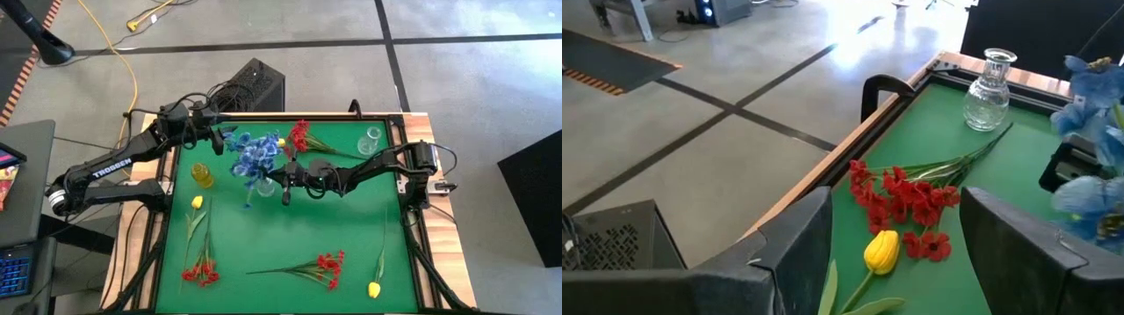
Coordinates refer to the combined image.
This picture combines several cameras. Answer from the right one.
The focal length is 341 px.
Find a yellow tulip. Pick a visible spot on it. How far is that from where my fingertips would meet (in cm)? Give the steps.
Where the fingertips would meet: pixel (897, 203), depth ≈ 11.0 cm
Yellow tulip: pixel (882, 251), depth ≈ 37.0 cm
Ahead = object depth − fingertip depth = 37.0 − 11.0 = 26.0 cm
Right of the fingertips ≈ 0.8 cm
Down from the fingertips ≈ 9.8 cm
Distance = √(ahead² + right² + down²) = √(26.0² + 0.8² + 9.8²) = 27.8 cm
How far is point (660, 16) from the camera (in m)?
3.446
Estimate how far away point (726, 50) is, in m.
2.870
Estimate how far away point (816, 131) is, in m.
1.993
